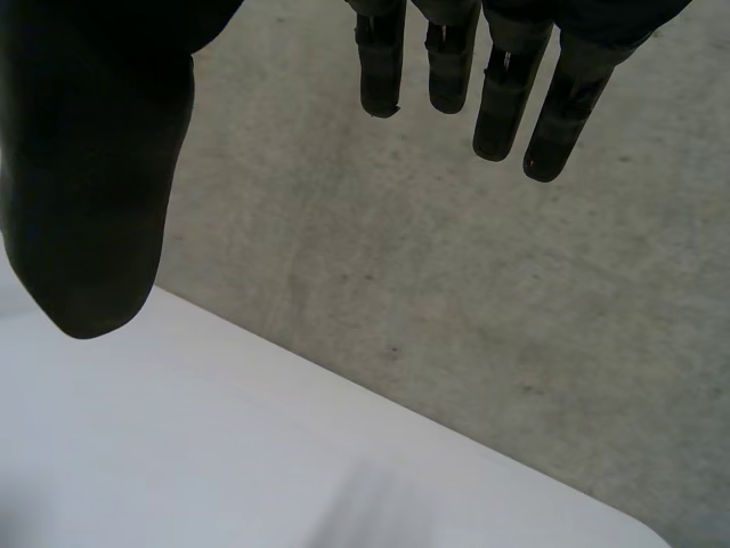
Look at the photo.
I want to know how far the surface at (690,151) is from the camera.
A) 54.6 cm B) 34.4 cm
A
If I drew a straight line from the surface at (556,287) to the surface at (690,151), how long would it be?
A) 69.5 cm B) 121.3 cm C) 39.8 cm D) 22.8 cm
D
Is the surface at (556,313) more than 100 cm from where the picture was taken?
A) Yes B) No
B
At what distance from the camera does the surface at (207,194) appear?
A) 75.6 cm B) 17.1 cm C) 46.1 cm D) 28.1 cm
A
